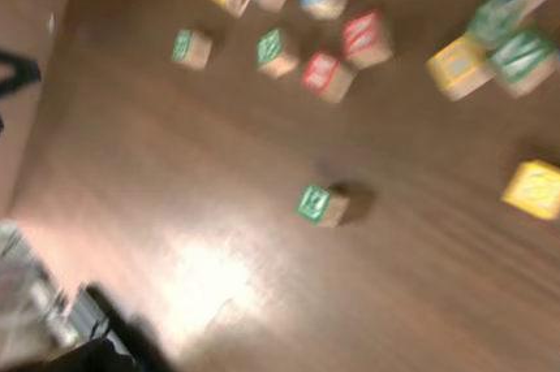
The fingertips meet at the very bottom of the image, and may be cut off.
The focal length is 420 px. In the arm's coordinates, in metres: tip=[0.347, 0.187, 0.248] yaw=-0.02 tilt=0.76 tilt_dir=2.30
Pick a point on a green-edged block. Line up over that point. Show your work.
Green-edged block: at (528, 48)
Where the gripper would land: (516, 289)
Gap right in the image ~ 0.018 m
Gap up in the image ~ 0.168 m
Image right, in the arm's axes = (cos(yaw), sin(yaw)) = (cos(-0.02), sin(-0.02)) = (1.000, -0.020)
Image up, in the arm's axes = (-sin(yaw), cos(yaw)) = (0.020, 1.000)
Move = gap right * image right + gap up * image up = 0.018 * (1.000, -0.020) + 0.168 * (0.020, 1.000) = (0.021, 0.168) m
New position = tip + move = (0.347, 0.187) + (0.021, 0.168) = (0.368, 0.355) m
Length of the move = sqrt(0.021**2 + 0.168**2) = 0.169 m
Lined up before the move (within 0.02 m)? 0.169 >= 0.02, so no
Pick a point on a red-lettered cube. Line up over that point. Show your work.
Red-lettered cube: at (369, 42)
Where the gripper would land: (516, 289)
Gap right in the image ~ -0.106 m
Gap up in the image ~ 0.208 m
Image right, in the arm's axes = (cos(yaw), sin(yaw)) = (cos(-0.02), sin(-0.02)) = (1.000, -0.020)
Image up, in the arm's axes = (-sin(yaw), cos(yaw)) = (0.020, 1.000)
Move = gap right * image right + gap up * image up = -0.106 * (1.000, -0.020) + 0.208 * (0.020, 1.000) = (-0.102, 0.210) m
New position = tip + move = (0.347, 0.187) + (-0.102, 0.210) = (0.245, 0.397) m
Length of the move = sqrt((-0.102)**2 + 0.210**2) = 0.233 m
Lined up before the move (within 0.02 m)? 0.233 >= 0.02, so no
